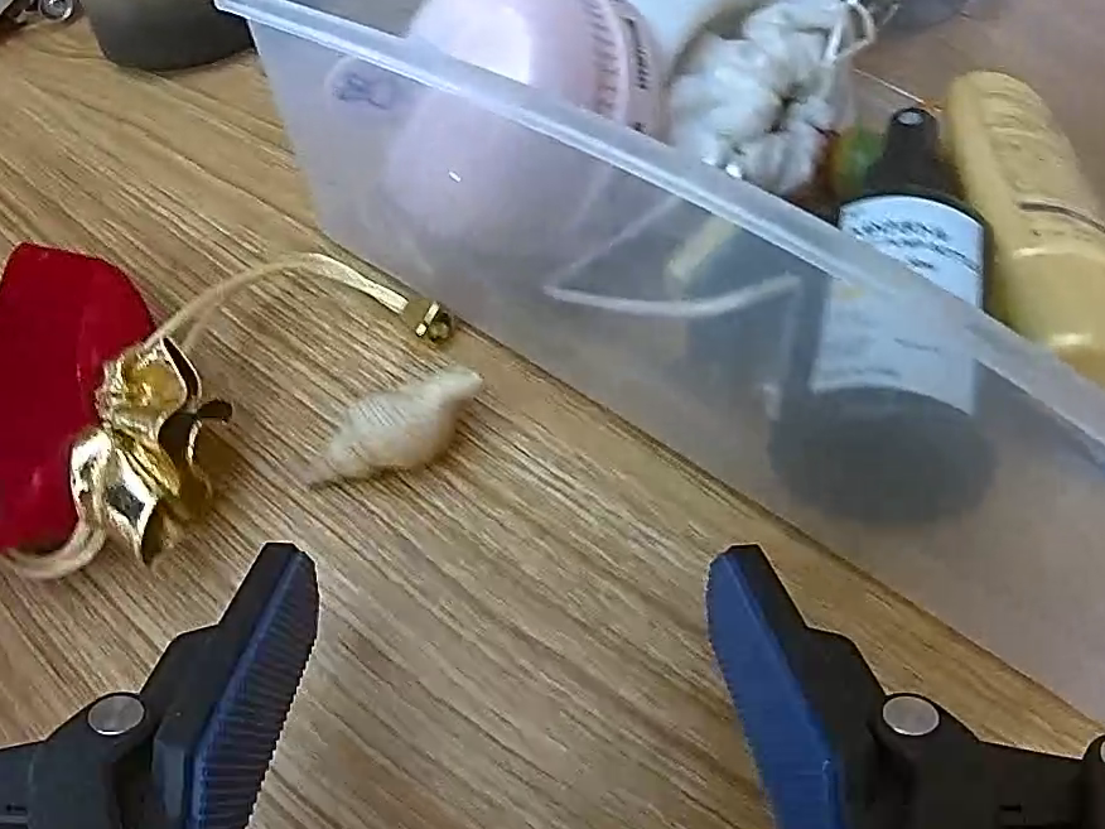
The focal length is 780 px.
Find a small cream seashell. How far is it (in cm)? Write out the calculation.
Location: (404, 427)
Edges: (381, 392), (408, 469)
Span in the image = √((408 − 381)² + (469 − 392)²) = 82 px
Real span ≈ 1.5 cm
Distance from the camera = focal length × real span ÷ span in the image = 780 × 1.5 ÷ 82 = 14.3 cm
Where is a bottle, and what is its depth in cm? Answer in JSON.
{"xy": [1062, 279], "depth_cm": 12.4}
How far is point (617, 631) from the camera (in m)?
0.133
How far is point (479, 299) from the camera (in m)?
0.158
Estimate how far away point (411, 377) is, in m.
0.164
